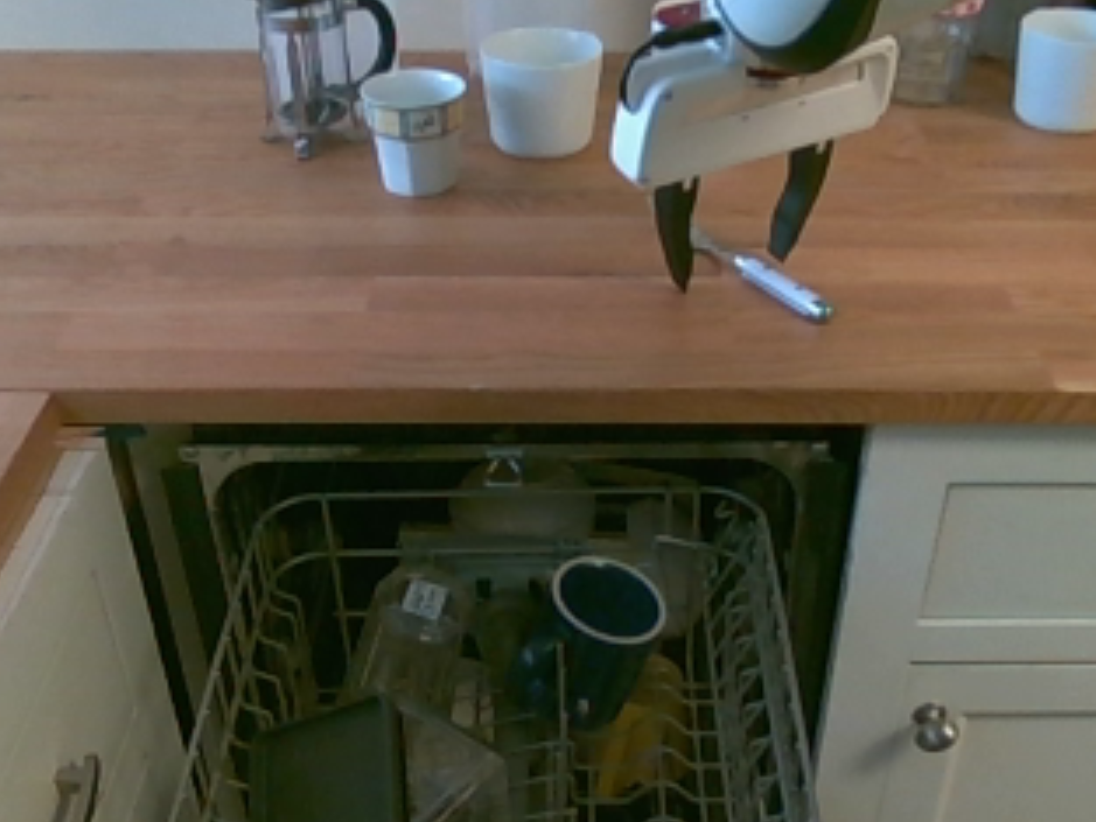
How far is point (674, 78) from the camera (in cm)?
82.5
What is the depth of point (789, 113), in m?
0.888
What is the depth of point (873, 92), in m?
0.911
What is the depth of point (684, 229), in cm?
92.2
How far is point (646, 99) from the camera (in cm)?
82.9
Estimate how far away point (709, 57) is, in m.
0.839
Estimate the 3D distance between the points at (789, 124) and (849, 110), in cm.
4.8
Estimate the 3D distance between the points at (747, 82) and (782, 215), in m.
0.142
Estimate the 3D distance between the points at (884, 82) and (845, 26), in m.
0.250
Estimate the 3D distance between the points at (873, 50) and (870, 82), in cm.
3.0
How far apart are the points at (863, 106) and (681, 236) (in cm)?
14.6
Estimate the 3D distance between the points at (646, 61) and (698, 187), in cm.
10.3
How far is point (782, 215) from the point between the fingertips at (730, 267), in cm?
5.1
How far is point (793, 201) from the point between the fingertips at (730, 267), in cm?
6.3
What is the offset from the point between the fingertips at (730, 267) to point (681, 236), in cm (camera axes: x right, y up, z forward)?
-4.0, 0.9, -6.0
